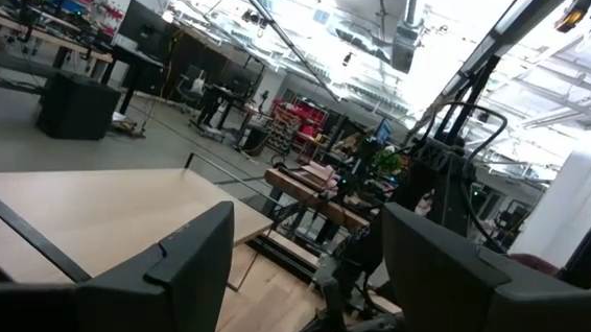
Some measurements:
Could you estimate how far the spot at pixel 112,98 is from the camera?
128.5 inches
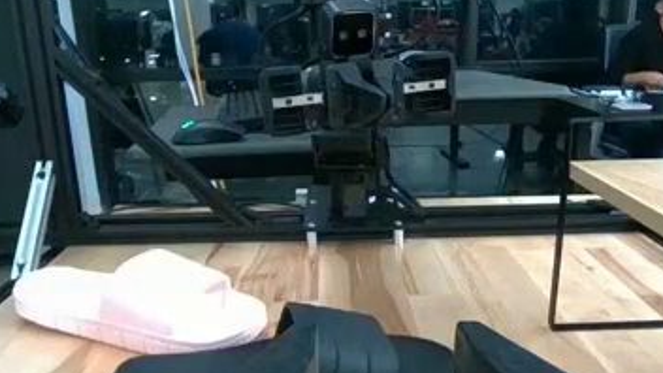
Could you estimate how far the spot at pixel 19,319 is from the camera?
22.3 inches
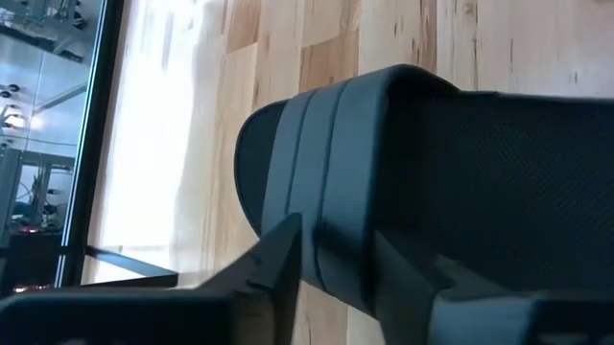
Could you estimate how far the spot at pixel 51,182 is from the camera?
101.6 inches
